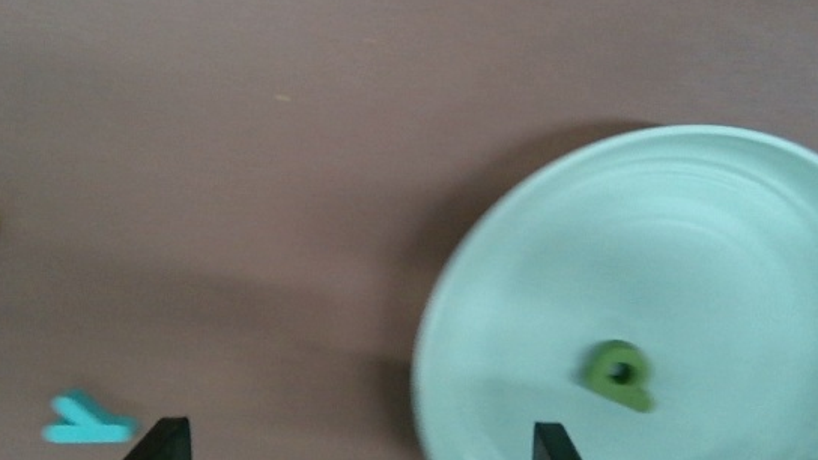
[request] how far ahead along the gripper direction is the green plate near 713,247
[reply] 0.077 m.
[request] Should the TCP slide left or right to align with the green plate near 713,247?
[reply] Right.
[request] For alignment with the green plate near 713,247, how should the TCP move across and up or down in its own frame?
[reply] 0.137 m right, then 0.041 m up.
